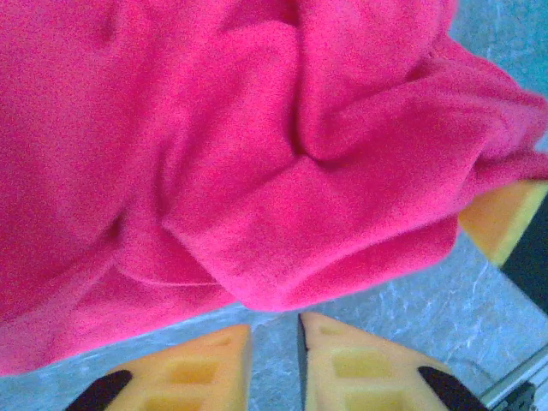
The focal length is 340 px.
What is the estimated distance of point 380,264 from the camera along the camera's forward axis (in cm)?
12.8

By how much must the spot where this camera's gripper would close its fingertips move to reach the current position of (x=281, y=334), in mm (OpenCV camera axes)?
(6, 43, 109)

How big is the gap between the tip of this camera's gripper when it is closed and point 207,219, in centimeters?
4.8

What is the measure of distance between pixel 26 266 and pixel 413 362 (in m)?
0.119

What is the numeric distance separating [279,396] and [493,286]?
28.5cm

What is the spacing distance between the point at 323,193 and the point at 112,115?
80mm

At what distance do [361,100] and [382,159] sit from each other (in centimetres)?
3.2

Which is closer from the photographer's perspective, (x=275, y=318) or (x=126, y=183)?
(x=126, y=183)

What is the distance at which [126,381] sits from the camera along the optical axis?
61 mm

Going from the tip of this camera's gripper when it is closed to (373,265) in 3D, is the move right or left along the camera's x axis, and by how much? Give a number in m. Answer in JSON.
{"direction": "right", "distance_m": 0.038}

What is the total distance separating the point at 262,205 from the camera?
125 mm

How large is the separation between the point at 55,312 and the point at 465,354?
15.01 inches

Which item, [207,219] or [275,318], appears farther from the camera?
[275,318]

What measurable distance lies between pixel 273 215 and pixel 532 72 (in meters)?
0.380

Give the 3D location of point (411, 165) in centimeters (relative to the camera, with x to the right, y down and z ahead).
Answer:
(5.3, -1.5, 12.7)

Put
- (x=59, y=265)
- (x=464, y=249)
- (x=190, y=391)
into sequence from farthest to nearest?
(x=464, y=249) → (x=59, y=265) → (x=190, y=391)

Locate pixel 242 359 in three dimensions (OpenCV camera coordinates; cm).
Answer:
(-0.6, 3.1, 6.9)

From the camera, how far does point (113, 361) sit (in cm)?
15.0

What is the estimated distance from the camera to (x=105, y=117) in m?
0.115

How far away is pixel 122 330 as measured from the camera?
0.469ft

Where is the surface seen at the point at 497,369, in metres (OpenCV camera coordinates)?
(0.274, 0.197, 0.402)

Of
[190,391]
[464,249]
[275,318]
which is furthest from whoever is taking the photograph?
[464,249]

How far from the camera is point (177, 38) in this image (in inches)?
4.54

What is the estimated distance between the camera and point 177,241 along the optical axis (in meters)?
0.134

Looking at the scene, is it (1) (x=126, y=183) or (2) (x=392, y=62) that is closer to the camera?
(1) (x=126, y=183)

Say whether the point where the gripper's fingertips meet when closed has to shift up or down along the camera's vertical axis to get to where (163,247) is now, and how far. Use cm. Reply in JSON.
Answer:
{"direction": "up", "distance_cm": 1.8}

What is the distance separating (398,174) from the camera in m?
0.127
